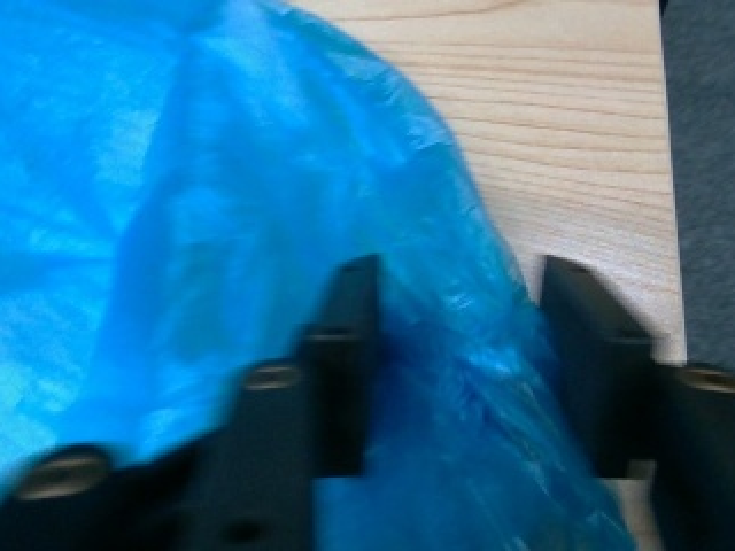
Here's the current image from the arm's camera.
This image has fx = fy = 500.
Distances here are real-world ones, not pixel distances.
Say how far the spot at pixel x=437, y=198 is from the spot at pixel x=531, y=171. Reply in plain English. 3.9 centimetres or so.
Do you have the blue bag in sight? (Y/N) Y
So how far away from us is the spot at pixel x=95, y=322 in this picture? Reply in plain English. 10.3 centimetres from the camera.
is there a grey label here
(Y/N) N
